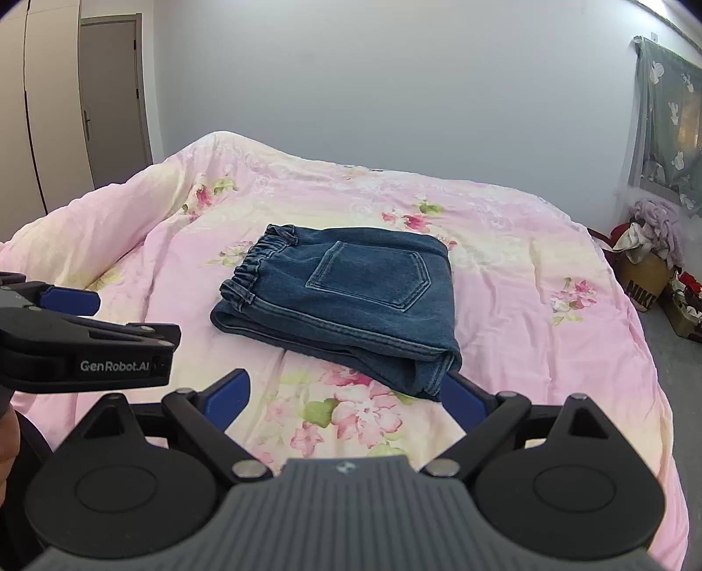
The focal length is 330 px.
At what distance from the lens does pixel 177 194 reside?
0.772 metres

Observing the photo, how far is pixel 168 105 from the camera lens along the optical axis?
2.527 m

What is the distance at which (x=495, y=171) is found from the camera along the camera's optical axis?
5.896 feet

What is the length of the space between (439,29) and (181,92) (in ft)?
7.711

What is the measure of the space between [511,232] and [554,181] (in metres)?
1.493

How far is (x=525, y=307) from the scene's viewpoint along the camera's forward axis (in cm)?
45.4

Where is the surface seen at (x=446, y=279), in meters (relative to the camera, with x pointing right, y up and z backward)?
(0.134, 0.022, -0.439)

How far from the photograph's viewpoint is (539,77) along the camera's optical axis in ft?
4.447

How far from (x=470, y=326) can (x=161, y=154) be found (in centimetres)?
365.0

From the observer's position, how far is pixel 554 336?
0.398 metres

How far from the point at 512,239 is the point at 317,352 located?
1.607 feet

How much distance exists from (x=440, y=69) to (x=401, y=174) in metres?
1.220

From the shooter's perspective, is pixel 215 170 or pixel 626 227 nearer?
pixel 215 170

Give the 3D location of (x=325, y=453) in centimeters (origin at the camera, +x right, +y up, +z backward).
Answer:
(-2.2, -15.0, -28.7)

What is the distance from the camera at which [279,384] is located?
0.357m

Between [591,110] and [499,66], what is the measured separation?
2.036 ft

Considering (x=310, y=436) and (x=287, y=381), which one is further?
(x=287, y=381)

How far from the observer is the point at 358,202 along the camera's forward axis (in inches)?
30.76

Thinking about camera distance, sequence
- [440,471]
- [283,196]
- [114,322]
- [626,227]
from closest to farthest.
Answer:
[440,471] < [114,322] < [283,196] < [626,227]

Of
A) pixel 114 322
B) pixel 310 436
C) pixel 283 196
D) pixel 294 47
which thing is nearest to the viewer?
pixel 310 436

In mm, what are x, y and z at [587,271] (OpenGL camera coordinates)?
(455, 46, -506)

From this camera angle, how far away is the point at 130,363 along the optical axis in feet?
0.397

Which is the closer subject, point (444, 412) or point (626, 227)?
point (444, 412)
